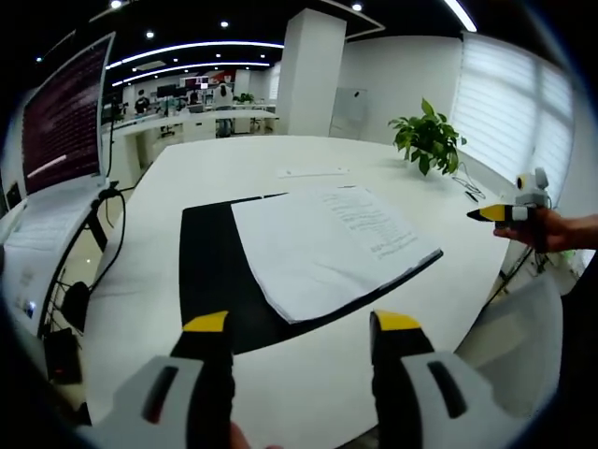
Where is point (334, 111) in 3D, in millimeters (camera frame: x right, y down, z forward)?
(652, -2171, 3321)

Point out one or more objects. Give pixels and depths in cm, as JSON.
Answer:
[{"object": "potted plant", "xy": [429, 139], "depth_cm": 70.7}, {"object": "folder", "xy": [211, 262], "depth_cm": 27.8}]

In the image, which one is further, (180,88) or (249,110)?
(180,88)

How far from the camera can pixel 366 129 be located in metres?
2.912

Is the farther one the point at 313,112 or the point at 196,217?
the point at 313,112

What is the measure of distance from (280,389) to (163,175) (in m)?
0.654

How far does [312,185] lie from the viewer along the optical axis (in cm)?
53.8

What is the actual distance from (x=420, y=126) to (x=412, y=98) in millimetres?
2068

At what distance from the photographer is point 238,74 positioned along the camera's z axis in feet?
18.091

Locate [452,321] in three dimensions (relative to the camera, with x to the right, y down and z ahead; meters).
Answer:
(0.245, 0.156, 0.219)

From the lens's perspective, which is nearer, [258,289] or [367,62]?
[258,289]

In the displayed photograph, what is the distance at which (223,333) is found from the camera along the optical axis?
0.079 metres

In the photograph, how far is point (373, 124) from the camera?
2.765 m

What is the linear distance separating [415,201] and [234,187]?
0.547 meters

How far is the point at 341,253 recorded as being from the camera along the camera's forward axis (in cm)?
32.0

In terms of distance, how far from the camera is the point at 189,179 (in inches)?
19.89

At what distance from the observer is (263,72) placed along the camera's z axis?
19.103 ft

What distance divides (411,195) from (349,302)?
1.695 feet
